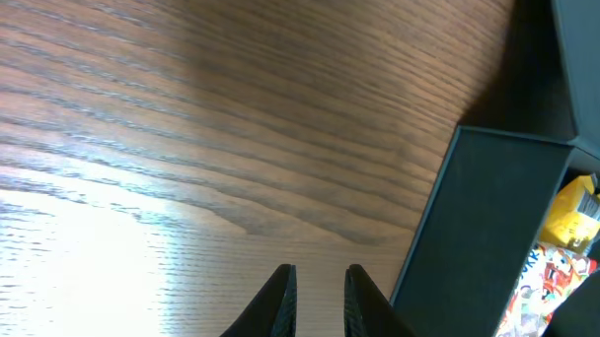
The distance from the fingertips to the yellow packet is 25.6 cm.
